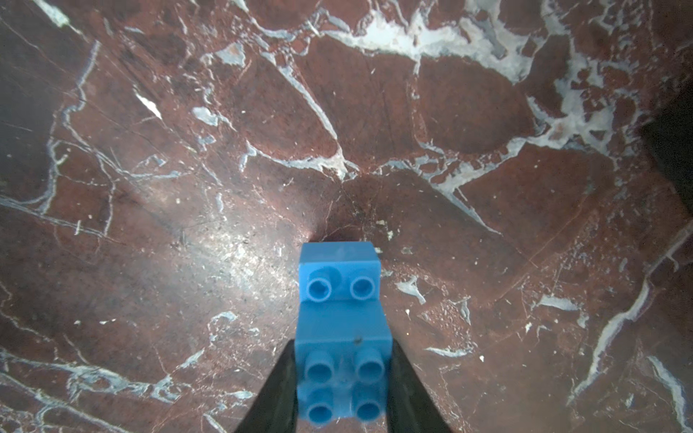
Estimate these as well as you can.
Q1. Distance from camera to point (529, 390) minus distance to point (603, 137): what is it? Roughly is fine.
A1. 5 centimeters.

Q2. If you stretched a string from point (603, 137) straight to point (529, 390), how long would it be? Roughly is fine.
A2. 19 centimeters.

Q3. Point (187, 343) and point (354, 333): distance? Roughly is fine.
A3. 14 centimeters.

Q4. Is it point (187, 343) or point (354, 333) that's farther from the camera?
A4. Point (187, 343).

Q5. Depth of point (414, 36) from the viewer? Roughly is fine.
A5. 13 centimeters.

